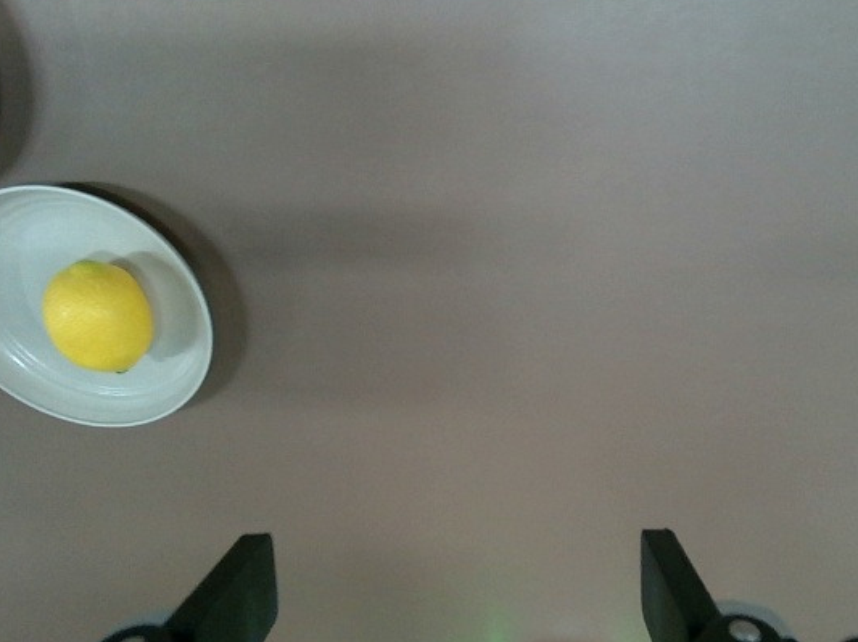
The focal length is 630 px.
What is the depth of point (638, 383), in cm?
50.4
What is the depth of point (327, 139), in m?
0.42
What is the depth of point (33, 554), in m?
0.59
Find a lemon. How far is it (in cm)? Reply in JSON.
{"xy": [99, 319], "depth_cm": 41.5}
